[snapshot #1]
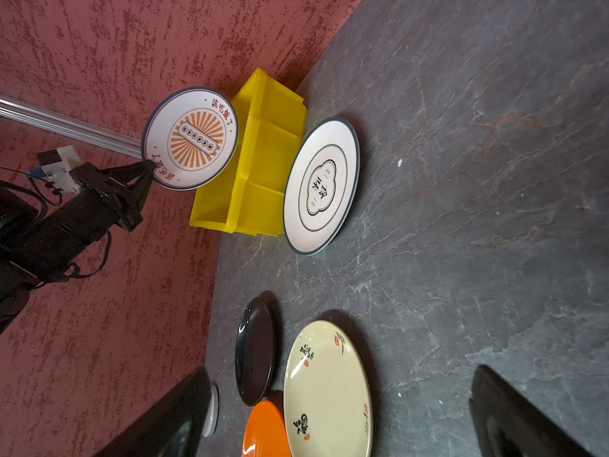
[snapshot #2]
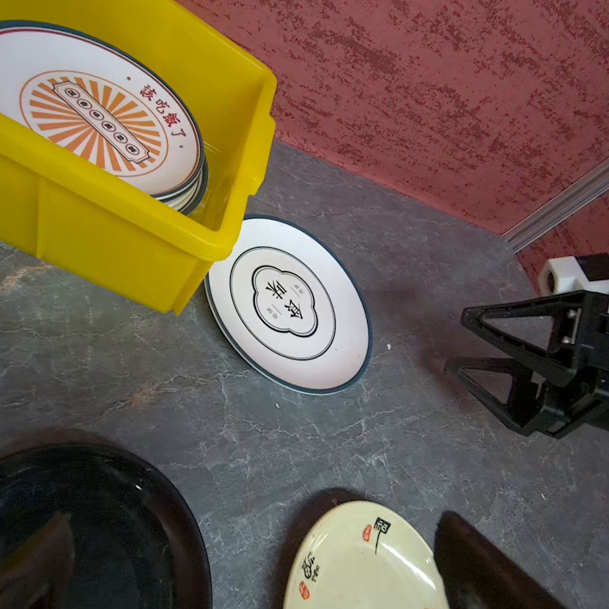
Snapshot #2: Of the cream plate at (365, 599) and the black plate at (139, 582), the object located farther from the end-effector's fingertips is the cream plate.
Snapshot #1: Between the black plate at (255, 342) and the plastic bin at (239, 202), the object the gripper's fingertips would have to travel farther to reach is the black plate.
